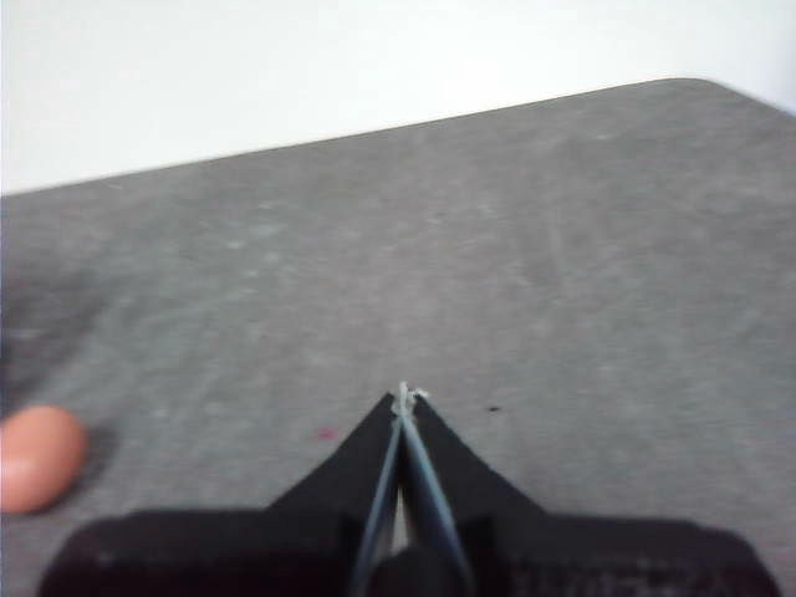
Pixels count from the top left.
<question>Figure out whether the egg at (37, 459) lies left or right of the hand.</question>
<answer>From what I can see, left.</answer>
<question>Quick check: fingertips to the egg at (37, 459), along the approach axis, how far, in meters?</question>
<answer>0.109 m or so.</answer>
